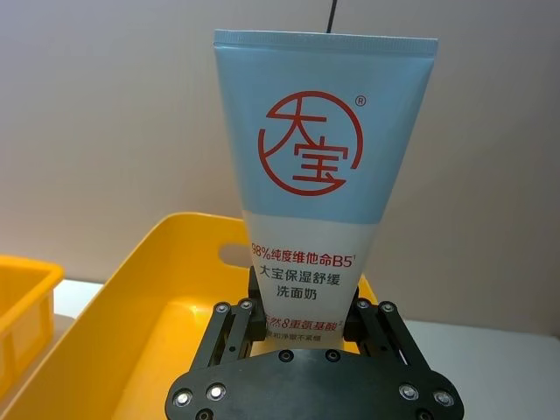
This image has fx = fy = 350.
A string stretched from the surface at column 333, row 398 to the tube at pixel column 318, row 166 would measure 7.7 centimeters.
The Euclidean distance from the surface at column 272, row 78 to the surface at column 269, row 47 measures 0.9 centimeters.
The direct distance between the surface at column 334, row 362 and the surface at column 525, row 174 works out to 41.7 centimeters.
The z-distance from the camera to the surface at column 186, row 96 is 36.0 centimeters.
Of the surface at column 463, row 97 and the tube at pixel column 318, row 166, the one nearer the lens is the tube at pixel column 318, row 166.
